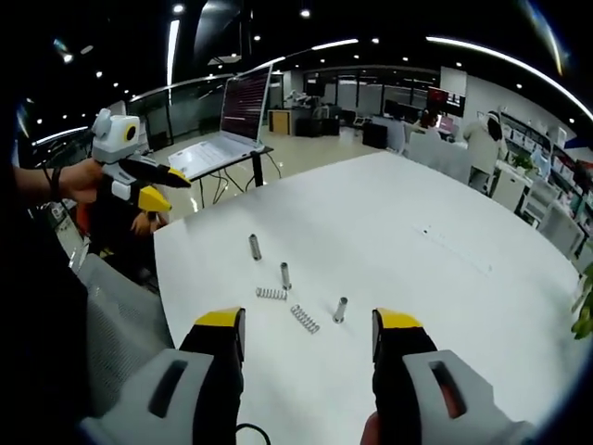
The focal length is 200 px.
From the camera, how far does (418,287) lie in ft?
1.02

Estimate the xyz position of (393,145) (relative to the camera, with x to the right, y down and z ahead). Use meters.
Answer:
(2.039, -1.866, 3.899)

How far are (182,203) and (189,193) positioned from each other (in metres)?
0.27

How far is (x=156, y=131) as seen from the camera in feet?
13.15

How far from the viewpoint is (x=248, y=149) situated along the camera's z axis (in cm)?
49.3

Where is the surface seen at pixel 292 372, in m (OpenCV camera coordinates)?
(-0.016, 0.194, 0.209)

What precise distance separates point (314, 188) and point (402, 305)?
445mm

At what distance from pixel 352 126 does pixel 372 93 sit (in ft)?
3.95

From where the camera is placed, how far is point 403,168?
825 millimetres

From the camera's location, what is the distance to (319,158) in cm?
328.0

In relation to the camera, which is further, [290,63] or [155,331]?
[290,63]

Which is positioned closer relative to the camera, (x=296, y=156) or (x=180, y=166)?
(x=180, y=166)

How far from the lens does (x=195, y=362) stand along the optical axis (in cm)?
5.2

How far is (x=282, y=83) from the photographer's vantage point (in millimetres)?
4735

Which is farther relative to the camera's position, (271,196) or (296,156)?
(296,156)

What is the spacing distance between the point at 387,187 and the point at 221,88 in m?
6.08

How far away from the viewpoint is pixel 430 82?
327.8 centimetres

